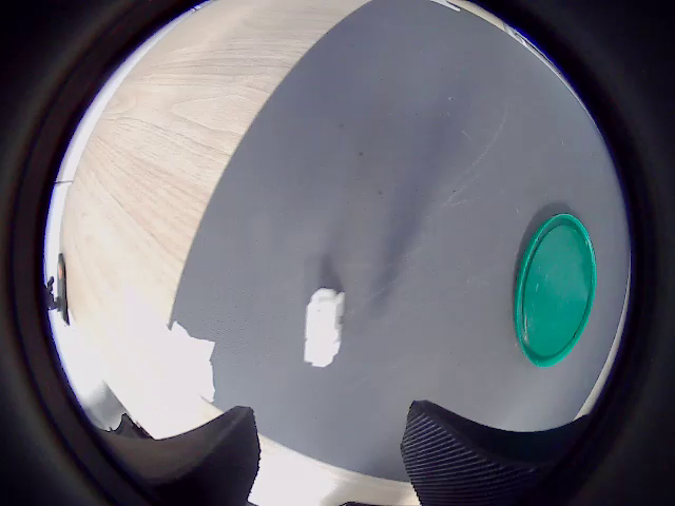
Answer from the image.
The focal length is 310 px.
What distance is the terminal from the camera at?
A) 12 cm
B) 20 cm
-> A)
